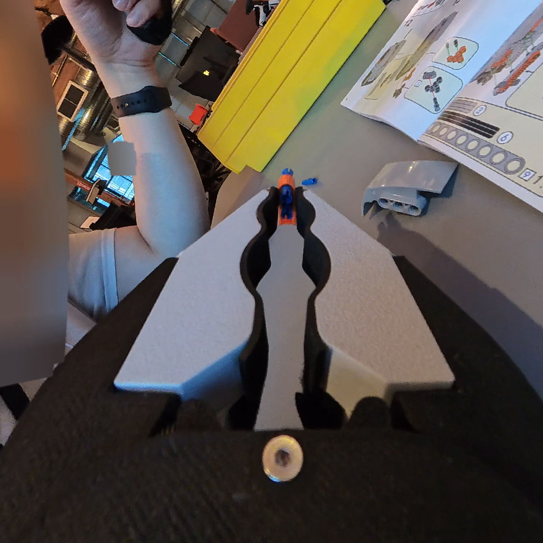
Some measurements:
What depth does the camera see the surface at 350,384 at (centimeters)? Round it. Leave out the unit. 7
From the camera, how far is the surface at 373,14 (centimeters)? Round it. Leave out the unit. 37
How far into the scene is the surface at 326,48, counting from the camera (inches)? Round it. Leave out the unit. 15
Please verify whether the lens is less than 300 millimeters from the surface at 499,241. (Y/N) Y
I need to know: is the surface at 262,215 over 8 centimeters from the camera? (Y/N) Y
